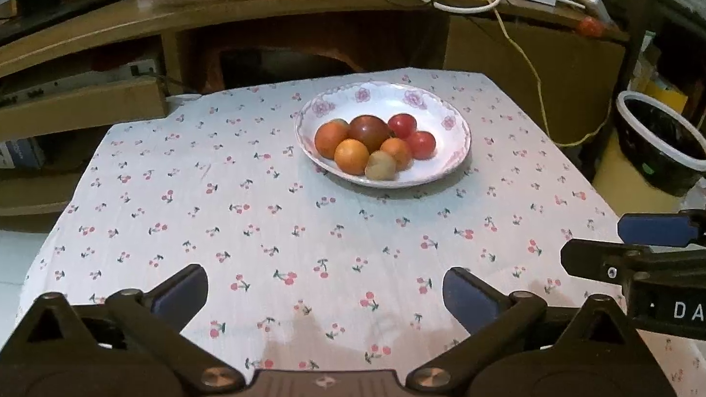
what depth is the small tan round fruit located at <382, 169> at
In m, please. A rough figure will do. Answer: Approximately 0.32 m.
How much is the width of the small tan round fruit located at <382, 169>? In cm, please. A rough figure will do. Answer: 3 cm or so.
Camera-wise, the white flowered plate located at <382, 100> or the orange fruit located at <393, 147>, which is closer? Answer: the orange fruit
